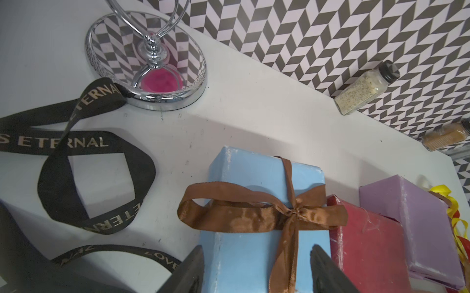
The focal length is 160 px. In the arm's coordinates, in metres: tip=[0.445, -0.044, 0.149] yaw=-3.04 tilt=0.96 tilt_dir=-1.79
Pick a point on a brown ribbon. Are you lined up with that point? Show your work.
Brown ribbon: at (240, 210)
Going straight down, the gripper lands at: (218, 240)
Error right in the image: about 0.016 m
Error up in the image: about 0.023 m
Image right, in the arm's axes = (cos(yaw), sin(yaw)) = (cos(-3.04), sin(-3.04)) = (-0.995, -0.101)
Image up, in the arm's axes = (-sin(yaw), cos(yaw)) = (0.101, -0.995)
Move = error right * image right + error up * image up = 0.016 * (-0.995, -0.101) + 0.023 * (0.101, -0.995) = (-0.014, -0.025) m
Goal = tip + move = (0.445, -0.044) + (-0.014, -0.025) = (0.431, -0.069) m
Distance to move = sqrt((-0.014)^2 + (-0.025)^2) = 0.029 m
Lined up (within 0.02 m)? 0.029 >= 0.02, so no
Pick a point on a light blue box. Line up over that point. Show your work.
Light blue box: at (239, 254)
Going straight down, the gripper lands at: (218, 240)
Error right in the image: about 0.019 m
Error up in the image: about -0.010 m
Image right, in the arm's axes = (cos(yaw), sin(yaw)) = (cos(-3.04), sin(-3.04)) = (-0.995, -0.101)
Image up, in the arm's axes = (-sin(yaw), cos(yaw)) = (0.101, -0.995)
Move = error right * image right + error up * image up = 0.019 * (-0.995, -0.101) + (-0.010) * (0.101, -0.995) = (-0.020, 0.008) m
Goal = tip + move = (0.445, -0.044) + (-0.020, 0.008) = (0.425, -0.036) m
Distance to move = sqrt((-0.020)^2 + 0.008^2) = 0.022 m
Lined up before moving (within 0.02 m)? 0.022 >= 0.02, so no
